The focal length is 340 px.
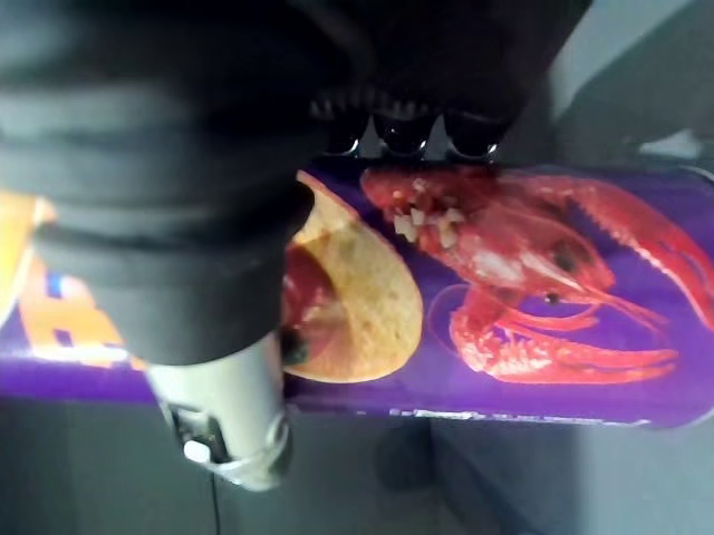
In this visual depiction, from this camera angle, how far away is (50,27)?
0.109 ft

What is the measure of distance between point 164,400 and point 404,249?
59 millimetres

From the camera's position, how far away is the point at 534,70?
0.214 feet

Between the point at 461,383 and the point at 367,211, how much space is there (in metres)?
0.048

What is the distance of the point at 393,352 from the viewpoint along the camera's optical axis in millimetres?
81

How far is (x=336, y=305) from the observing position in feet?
0.259

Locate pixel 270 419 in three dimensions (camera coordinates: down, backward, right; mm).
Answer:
(30, -73, -17)

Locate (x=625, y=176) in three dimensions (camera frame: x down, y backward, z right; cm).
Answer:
(-2.7, -8.7, 7.2)

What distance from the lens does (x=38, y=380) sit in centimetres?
8.2

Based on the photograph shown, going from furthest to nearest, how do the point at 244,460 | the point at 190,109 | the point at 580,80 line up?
the point at 580,80 > the point at 244,460 > the point at 190,109

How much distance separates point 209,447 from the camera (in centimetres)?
7.0

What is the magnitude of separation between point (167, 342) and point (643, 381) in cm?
10.7

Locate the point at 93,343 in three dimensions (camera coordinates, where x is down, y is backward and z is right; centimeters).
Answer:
(1.5, -7.8, -5.9)

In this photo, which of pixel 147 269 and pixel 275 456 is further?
pixel 275 456

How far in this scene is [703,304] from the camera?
8.2 cm

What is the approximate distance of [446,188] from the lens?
81 mm

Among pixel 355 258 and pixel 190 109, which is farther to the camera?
pixel 355 258

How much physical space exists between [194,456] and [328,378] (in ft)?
0.107

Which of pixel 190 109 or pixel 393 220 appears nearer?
pixel 190 109

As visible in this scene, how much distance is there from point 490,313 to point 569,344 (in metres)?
0.020

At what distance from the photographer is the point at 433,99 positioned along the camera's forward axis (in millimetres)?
70

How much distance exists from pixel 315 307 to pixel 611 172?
85 millimetres

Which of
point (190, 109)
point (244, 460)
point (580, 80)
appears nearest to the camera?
point (190, 109)
